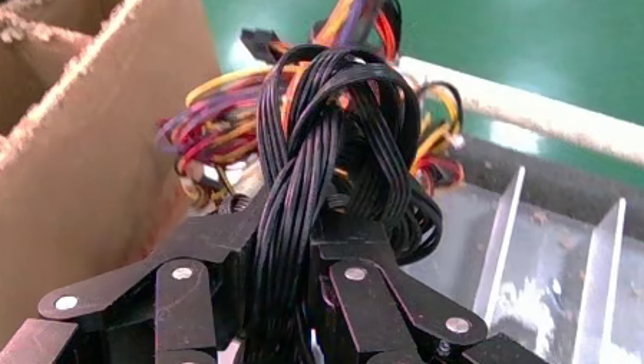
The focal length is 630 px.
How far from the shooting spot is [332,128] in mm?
142

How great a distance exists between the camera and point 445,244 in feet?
1.699

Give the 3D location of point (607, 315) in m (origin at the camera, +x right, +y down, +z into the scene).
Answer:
(0.198, 0.094, 0.462)

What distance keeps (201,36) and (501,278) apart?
0.294 meters

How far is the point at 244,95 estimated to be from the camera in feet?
1.078

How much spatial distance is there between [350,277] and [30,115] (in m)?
0.269

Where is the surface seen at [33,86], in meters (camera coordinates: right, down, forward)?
(-0.204, -0.068, 0.422)

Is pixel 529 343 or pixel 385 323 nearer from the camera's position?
pixel 385 323

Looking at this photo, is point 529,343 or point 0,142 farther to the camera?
point 529,343

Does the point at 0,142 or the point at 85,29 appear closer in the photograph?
the point at 0,142

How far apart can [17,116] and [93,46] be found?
11.1 centimetres

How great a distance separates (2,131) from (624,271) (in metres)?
0.475

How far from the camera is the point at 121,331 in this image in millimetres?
106

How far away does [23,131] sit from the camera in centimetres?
31.8

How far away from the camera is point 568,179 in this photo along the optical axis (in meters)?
0.525

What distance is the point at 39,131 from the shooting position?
0.324 metres

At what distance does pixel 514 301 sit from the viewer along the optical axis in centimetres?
48.8
